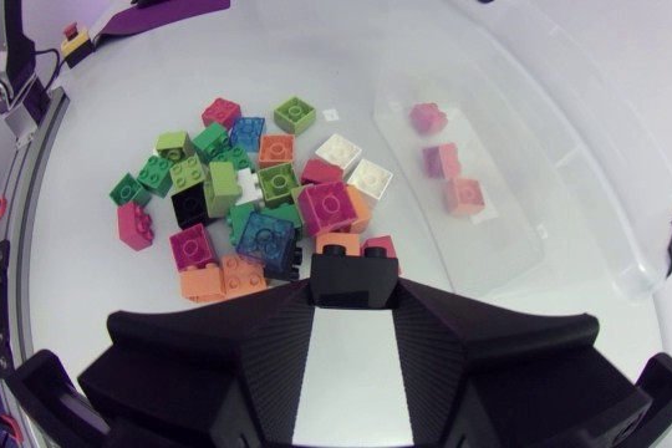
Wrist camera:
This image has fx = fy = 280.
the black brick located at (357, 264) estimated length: 3.0 centimetres.
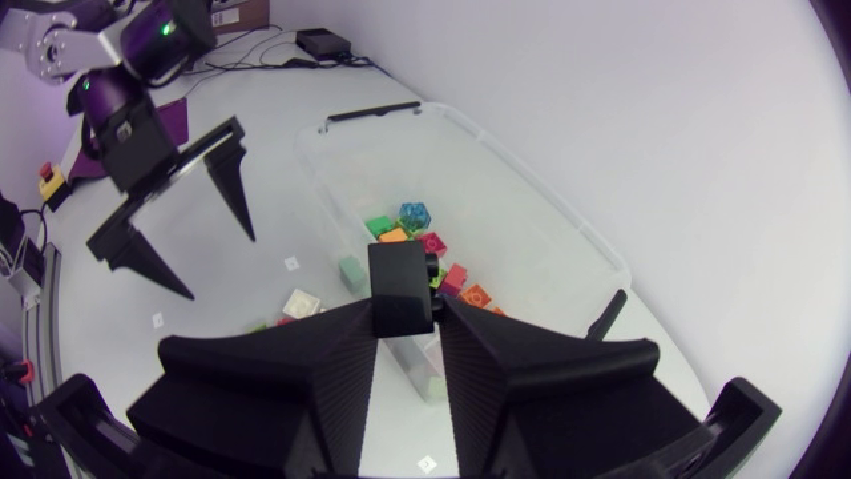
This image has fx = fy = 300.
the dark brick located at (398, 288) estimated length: 3.4 centimetres.
